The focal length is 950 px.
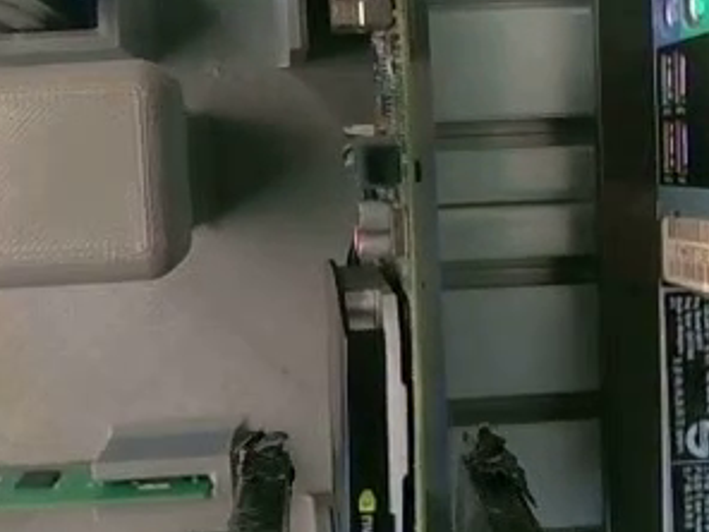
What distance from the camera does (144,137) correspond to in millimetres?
121

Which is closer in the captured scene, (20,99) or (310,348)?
(20,99)

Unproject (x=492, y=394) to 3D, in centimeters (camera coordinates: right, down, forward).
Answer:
(4.0, 3.6, 27.6)

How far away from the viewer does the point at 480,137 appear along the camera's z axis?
0.27 m

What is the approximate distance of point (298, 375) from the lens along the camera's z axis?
0.27 metres

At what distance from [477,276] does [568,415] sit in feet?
0.16

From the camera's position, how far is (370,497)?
194 mm

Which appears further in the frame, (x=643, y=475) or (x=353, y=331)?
(x=643, y=475)

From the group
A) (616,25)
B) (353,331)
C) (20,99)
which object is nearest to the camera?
(20,99)

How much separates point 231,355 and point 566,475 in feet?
0.34

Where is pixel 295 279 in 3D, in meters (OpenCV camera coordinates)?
(-0.016, 0.003, 0.264)

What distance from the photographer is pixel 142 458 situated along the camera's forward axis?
0.24 meters

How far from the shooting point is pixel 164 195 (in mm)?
123

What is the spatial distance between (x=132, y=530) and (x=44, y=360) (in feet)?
0.18

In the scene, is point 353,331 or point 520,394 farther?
point 520,394

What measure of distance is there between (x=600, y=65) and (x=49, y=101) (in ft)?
0.56

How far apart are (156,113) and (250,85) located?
14.0cm

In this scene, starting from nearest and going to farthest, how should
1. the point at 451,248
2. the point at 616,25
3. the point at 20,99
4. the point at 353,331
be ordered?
the point at 20,99 → the point at 353,331 → the point at 616,25 → the point at 451,248

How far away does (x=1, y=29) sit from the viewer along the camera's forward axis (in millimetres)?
216

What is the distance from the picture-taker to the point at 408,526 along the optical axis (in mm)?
196

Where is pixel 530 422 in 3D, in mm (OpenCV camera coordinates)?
(51, 45, 278)

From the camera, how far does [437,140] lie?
26.8 cm
